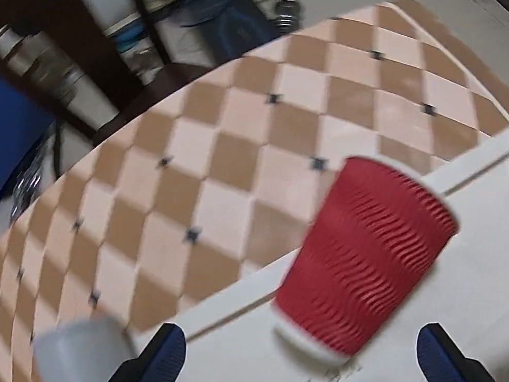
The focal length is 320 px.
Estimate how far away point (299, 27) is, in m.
1.193
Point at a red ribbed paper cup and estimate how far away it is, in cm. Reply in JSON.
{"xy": [379, 230], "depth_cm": 16.8}
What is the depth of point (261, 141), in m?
0.272
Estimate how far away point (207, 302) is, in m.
0.241
